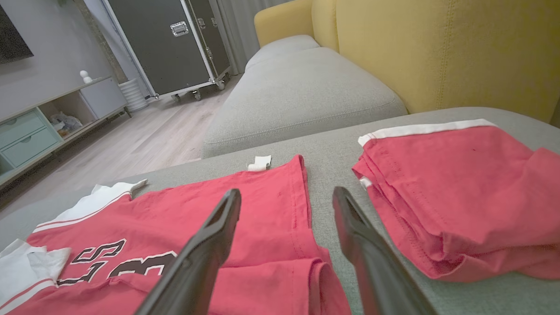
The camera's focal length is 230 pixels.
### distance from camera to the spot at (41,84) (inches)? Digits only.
85.5

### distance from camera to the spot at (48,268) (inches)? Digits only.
9.9

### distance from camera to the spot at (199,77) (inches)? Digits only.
98.7

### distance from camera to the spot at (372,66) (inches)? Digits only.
32.5

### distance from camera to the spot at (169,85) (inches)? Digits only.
100.6

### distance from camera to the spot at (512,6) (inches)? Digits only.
15.3

